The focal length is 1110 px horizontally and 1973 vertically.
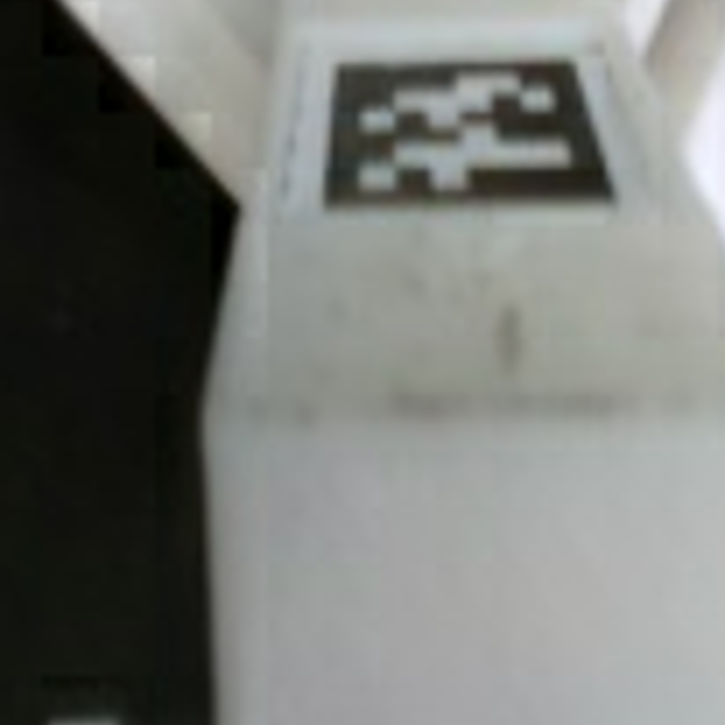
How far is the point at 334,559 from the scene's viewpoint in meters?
0.057

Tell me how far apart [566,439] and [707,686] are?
0.011 meters

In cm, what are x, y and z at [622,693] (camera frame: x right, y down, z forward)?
(1.4, 1.0, 5.9)

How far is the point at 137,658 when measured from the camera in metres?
0.167

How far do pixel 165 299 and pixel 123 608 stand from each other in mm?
28

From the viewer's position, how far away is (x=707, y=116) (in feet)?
0.401

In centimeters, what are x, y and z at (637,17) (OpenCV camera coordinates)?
(3.1, -2.2, 12.2)

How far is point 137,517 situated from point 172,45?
0.164ft

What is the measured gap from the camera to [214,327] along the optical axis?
15.8 centimetres

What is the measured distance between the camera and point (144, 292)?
156mm

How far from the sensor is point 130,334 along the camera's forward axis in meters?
0.158

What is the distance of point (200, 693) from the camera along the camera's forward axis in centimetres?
16.9

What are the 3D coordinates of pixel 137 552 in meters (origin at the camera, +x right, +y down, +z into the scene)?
(-0.033, 0.015, 0.164)

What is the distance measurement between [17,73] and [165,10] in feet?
0.099

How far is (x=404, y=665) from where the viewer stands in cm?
5.9

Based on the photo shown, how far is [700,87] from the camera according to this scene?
0.400 feet
